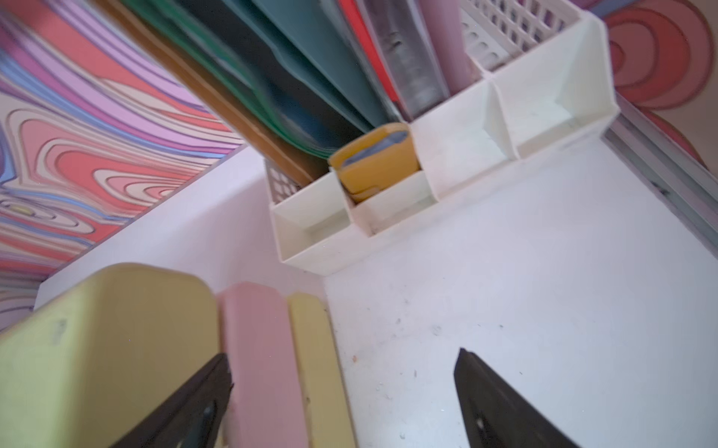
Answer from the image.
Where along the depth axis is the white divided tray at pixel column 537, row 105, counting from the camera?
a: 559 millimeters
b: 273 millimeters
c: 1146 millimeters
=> b
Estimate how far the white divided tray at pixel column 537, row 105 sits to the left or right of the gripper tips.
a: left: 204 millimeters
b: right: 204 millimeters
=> b
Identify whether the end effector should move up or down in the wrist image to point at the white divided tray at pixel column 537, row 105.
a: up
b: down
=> a
